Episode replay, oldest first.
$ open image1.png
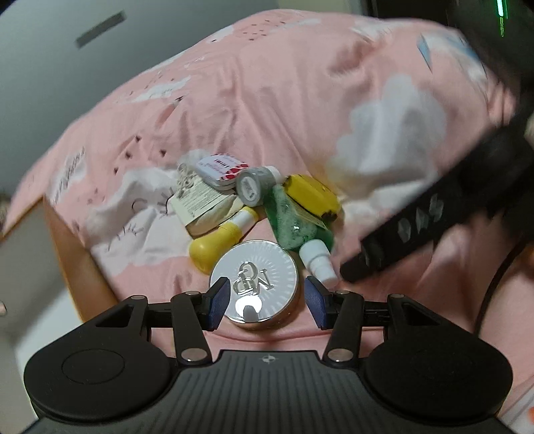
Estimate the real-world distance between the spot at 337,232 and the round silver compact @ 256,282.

3.7 inches.

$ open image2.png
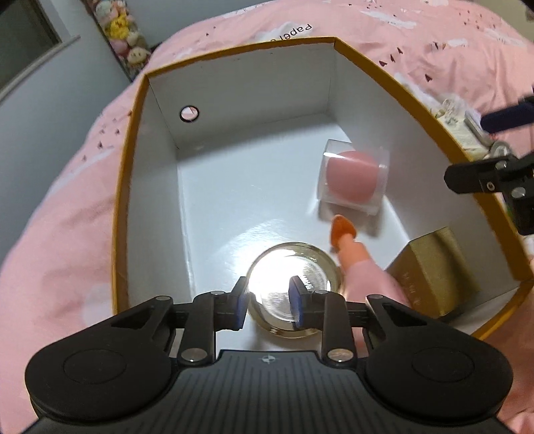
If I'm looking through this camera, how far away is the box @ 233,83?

9.7 inches.

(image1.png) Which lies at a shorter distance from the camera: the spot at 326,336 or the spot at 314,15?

The spot at 326,336.

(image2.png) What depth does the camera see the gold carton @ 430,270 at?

5.6 inches.

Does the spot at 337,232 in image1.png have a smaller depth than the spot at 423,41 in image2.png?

Yes.

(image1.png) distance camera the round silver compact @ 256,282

7.6 inches.

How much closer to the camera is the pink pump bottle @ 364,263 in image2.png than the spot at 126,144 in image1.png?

9.5 inches.

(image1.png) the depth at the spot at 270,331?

7.2 inches.

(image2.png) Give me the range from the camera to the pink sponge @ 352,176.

8.1 inches.

